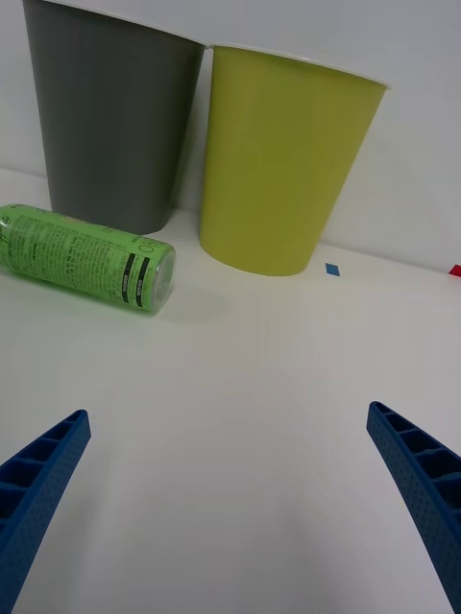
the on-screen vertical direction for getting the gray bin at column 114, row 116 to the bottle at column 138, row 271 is down
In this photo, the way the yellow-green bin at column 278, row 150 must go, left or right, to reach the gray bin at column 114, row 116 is left.
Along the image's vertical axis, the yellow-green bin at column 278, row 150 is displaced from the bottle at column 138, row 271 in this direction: up.
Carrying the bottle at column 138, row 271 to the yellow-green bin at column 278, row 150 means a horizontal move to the right in the frame.
